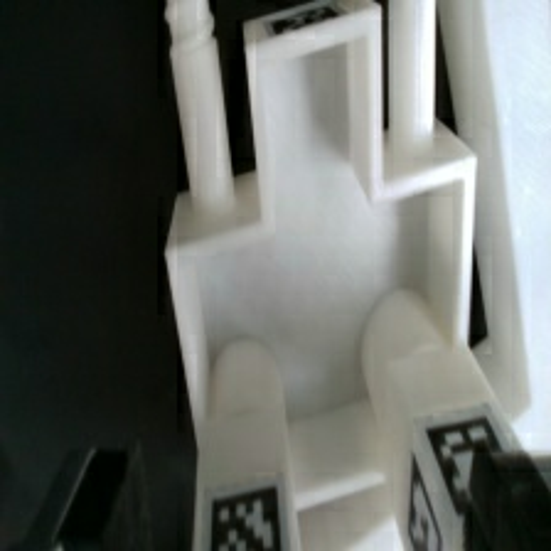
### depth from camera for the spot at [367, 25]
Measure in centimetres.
The spot at [367, 25] sits about 11.1 cm away.

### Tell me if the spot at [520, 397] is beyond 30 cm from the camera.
no

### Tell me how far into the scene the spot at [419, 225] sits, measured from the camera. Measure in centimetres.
Looks like 15.5 cm.

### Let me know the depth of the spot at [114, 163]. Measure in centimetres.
It's roughly 14.3 cm from the lens.

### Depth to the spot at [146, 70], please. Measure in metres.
Its depth is about 0.137 m.

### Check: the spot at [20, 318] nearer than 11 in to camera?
yes

